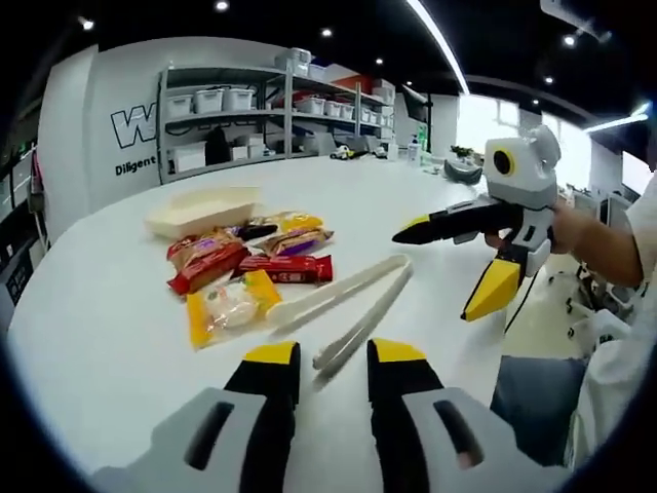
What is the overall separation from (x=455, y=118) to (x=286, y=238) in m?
5.350

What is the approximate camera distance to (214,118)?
5.964 ft

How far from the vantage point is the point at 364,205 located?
395mm

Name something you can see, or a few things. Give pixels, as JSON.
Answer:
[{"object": "shelving", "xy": [246, 118]}, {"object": "tabletop", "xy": [103, 339]}]

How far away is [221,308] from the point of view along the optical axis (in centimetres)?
13.2

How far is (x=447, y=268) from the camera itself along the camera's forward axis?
20.9 centimetres

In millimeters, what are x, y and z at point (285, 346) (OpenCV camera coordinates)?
(-23, 49, 97)

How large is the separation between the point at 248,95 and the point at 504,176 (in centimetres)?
249.6

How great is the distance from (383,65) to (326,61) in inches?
53.87

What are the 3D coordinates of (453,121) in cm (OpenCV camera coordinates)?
(274.0, -283.7, 377.6)

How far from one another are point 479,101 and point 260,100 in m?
4.476

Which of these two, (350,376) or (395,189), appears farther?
(395,189)

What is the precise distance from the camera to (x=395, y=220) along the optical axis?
333 mm

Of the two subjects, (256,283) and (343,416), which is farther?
(256,283)

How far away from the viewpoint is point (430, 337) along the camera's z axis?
131 millimetres

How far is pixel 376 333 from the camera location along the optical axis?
0.451 ft

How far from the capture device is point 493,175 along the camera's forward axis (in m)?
0.167

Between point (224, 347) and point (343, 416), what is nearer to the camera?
point (343, 416)
